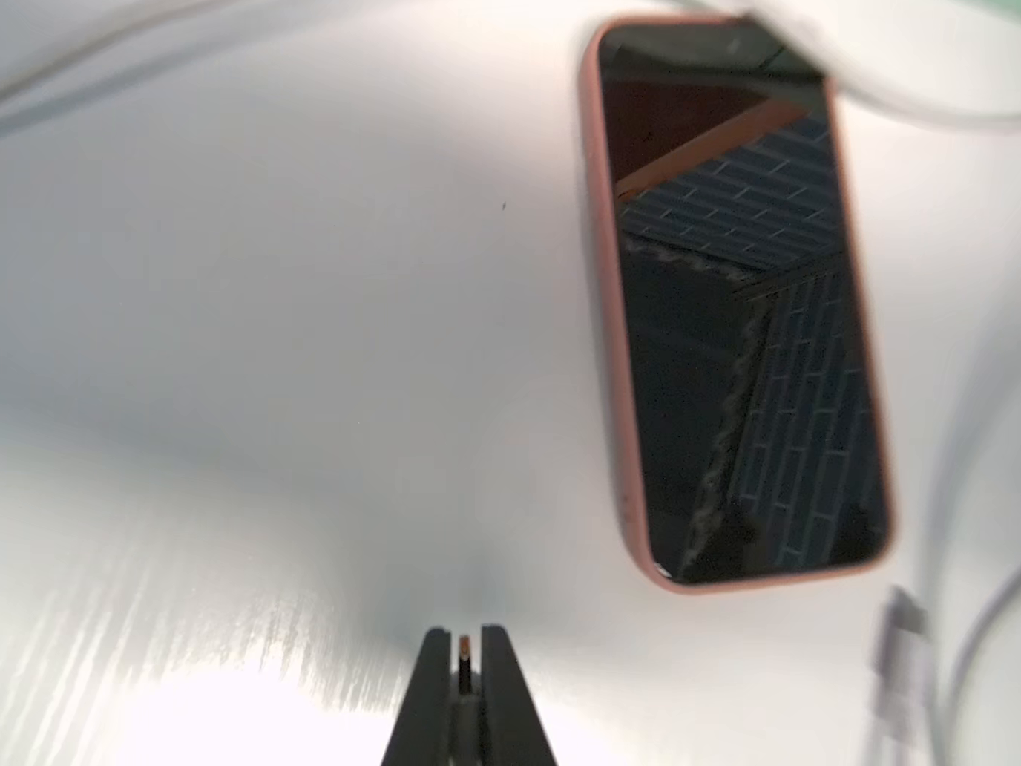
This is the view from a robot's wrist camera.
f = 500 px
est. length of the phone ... 15.0 cm
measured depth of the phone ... 13.3 cm
